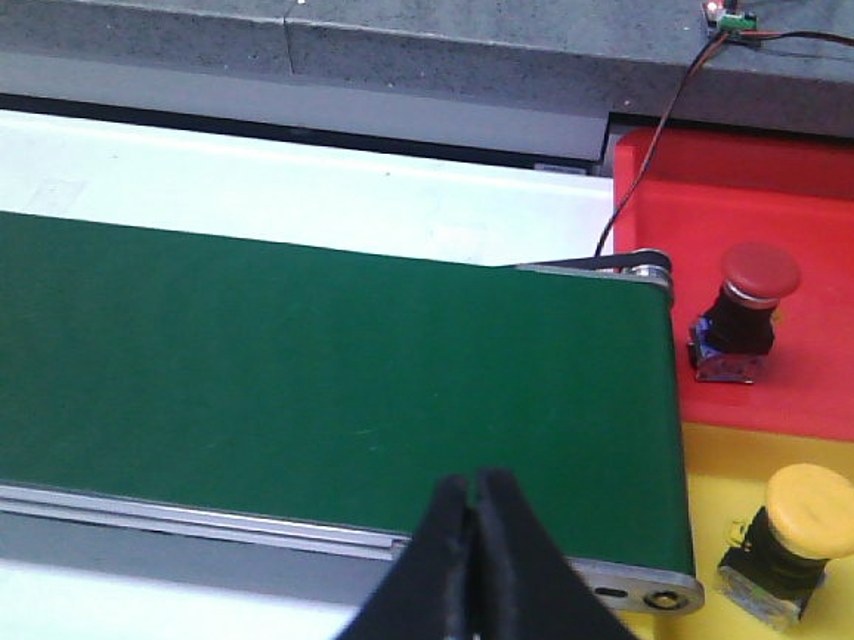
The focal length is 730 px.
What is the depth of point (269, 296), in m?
0.344
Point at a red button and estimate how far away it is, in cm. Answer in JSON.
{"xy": [763, 271], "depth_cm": 35.7}
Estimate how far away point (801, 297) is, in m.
0.457
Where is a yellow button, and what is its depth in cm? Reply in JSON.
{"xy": [819, 515], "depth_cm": 27.0}
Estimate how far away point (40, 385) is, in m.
0.306
